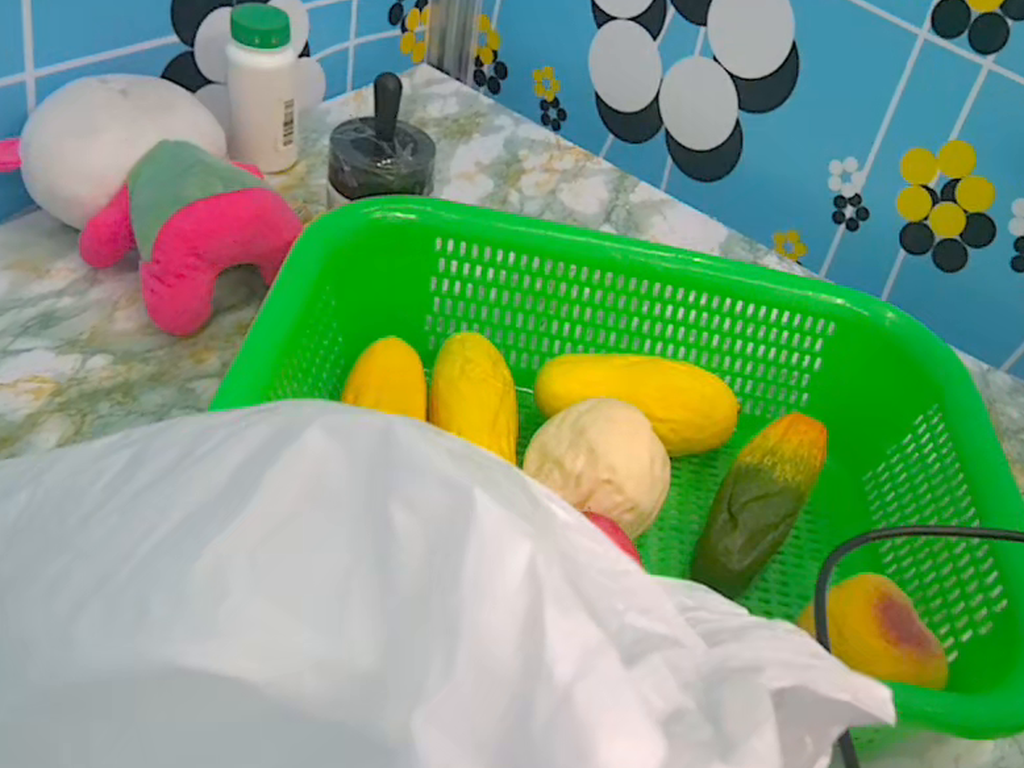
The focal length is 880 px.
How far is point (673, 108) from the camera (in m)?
0.80
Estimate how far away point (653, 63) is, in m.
0.79
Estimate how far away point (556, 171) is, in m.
0.75
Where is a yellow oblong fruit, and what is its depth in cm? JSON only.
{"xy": [692, 408], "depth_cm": 49.8}
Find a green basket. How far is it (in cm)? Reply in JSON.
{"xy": [421, 271], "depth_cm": 51.3}
